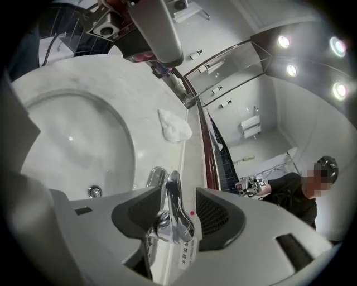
The depth at the spot at (126,79) is 261 millimetres.
Between the spot at (112,111) and the spot at (126,79), the distance is 192 millimetres.
In this photo, of the spot at (164,81) and the spot at (109,84), the one closer to the camera is the spot at (109,84).
Relative to the camera, the spot at (112,111) sits at a depth of 187 millimetres.
The vector from the spot at (109,84) to the spot at (240,161) has a length of 1923 millimetres.
The spot at (240,161) lies at roughly 1393 millimetres from the camera.
From the lens, the spot at (150,110) is about 313 millimetres away.
